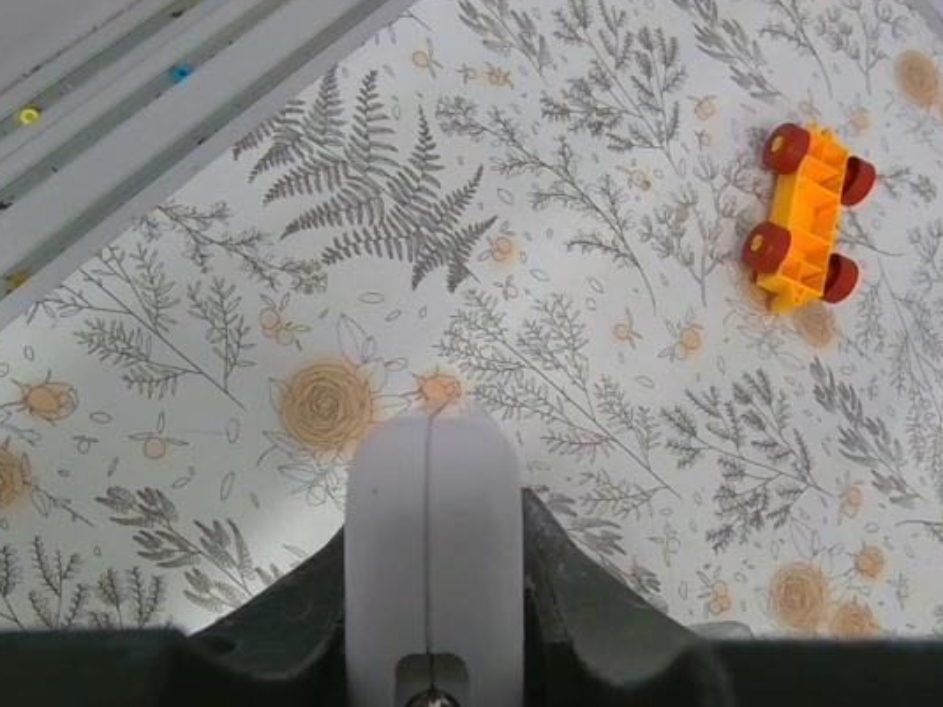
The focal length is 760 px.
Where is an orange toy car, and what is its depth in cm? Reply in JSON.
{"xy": [824, 180], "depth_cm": 43.3}
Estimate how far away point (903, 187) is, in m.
0.48
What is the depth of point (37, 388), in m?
0.32
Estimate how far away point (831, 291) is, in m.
0.42
